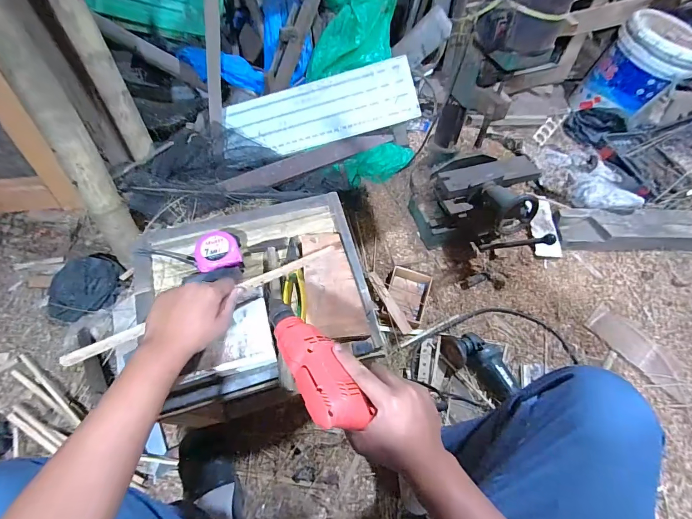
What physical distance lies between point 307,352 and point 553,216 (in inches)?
41.43

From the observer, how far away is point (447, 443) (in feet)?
2.005

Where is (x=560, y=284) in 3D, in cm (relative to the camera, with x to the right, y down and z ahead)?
(65.2, 7.5, 106.2)

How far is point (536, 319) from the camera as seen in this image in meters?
1.016

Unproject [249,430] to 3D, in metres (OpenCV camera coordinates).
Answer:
(-0.235, 0.416, 0.846)

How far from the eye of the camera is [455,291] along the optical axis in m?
1.034

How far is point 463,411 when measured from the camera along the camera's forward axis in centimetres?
87.1

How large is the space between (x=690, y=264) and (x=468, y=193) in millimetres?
812

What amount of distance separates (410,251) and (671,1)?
2028 millimetres

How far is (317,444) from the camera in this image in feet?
2.758

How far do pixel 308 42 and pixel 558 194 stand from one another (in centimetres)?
100.1

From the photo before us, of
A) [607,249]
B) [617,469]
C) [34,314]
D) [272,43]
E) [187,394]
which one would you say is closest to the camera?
[617,469]

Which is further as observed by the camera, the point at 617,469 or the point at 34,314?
the point at 34,314

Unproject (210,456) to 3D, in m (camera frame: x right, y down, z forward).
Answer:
(-0.309, 0.451, 0.797)

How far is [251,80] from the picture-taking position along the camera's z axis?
1.206 meters

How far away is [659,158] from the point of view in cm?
131.2

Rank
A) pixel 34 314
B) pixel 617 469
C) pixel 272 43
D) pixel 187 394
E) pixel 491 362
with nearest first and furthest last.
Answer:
pixel 617 469 < pixel 187 394 < pixel 491 362 < pixel 34 314 < pixel 272 43

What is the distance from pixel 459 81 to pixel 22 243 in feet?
4.628

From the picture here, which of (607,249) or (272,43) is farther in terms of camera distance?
(272,43)

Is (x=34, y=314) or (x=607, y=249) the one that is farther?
(x=607, y=249)

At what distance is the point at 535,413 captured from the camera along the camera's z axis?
44.2 centimetres

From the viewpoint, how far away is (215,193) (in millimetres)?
1081

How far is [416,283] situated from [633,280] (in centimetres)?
68.0
